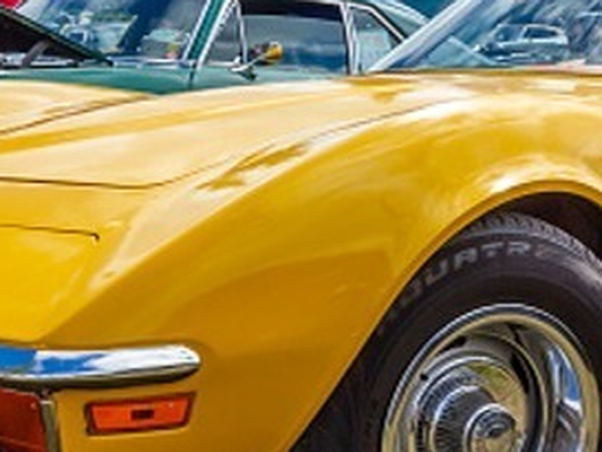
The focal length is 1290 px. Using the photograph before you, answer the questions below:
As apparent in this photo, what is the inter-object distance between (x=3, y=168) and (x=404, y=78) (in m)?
1.27

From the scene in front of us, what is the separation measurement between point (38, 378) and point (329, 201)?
0.52 metres

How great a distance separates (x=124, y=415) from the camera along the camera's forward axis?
187 cm

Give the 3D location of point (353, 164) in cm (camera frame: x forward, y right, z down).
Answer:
(207, 9, -10)

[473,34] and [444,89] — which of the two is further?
[473,34]

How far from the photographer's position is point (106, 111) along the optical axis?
9.37 ft

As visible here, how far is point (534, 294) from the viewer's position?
2.22 metres

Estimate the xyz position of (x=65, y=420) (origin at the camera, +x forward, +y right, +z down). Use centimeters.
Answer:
(185, -33, 27)

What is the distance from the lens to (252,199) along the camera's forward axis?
1.97 meters

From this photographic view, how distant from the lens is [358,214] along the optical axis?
203 cm

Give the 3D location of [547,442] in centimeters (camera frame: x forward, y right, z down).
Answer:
(238, 46, 40)

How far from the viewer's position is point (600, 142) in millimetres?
2453

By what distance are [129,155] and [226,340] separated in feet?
1.83

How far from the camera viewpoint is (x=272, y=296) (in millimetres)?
1934

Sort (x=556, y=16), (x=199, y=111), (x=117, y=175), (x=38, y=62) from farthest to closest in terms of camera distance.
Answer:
(x=38, y=62), (x=556, y=16), (x=199, y=111), (x=117, y=175)

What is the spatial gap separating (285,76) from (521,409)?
13.3 ft

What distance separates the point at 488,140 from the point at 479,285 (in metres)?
0.27

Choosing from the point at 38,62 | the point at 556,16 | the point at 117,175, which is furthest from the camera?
the point at 38,62

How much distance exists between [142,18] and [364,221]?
4374 mm

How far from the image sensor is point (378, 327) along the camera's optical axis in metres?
2.08

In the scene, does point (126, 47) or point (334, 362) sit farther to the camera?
point (126, 47)

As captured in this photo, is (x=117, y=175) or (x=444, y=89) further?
(x=444, y=89)

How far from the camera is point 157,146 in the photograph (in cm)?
235
